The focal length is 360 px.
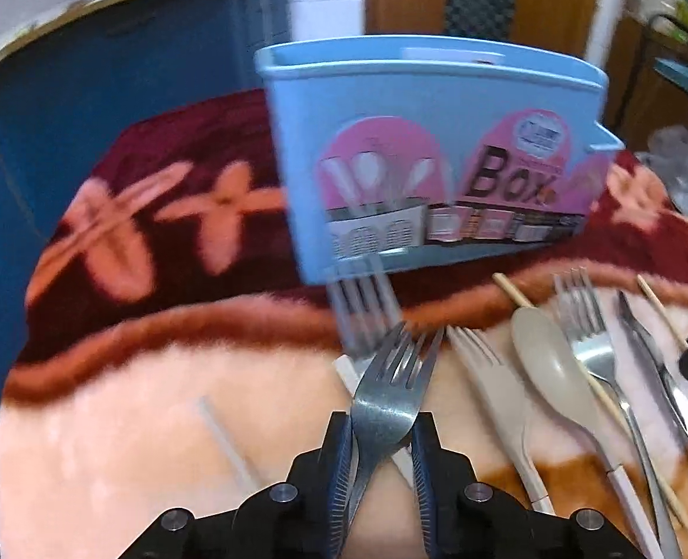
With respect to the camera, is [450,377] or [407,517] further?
[450,377]

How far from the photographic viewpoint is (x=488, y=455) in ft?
0.382

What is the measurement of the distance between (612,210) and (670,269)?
7.8cm

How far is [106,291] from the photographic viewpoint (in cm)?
19.0

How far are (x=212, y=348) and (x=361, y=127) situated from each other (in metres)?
0.110

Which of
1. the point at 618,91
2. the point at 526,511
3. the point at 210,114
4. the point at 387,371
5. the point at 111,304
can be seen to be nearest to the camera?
the point at 526,511

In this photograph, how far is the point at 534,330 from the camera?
0.452ft

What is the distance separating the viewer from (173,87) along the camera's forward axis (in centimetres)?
72.3

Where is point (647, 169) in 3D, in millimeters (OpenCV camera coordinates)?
(314, -134, 275)

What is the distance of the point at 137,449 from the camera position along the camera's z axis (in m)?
0.124

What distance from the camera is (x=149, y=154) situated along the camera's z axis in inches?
11.75

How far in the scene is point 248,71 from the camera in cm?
103.1

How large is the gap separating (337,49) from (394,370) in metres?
0.150

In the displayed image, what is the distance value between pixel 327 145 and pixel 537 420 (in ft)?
0.444

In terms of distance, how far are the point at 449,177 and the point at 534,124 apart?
0.046 metres

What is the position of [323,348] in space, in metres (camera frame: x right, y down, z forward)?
(-0.009, 0.029, 0.152)

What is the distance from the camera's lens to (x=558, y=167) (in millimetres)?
153

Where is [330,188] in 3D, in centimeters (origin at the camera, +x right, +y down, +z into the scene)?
(-0.6, -3.7, 14.3)

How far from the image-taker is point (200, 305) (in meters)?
0.169

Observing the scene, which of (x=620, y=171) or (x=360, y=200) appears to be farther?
(x=620, y=171)

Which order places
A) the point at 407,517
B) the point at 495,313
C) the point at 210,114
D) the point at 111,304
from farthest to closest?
the point at 210,114 > the point at 111,304 > the point at 495,313 > the point at 407,517

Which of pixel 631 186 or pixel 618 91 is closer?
pixel 631 186

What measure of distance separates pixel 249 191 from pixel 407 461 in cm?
19.4
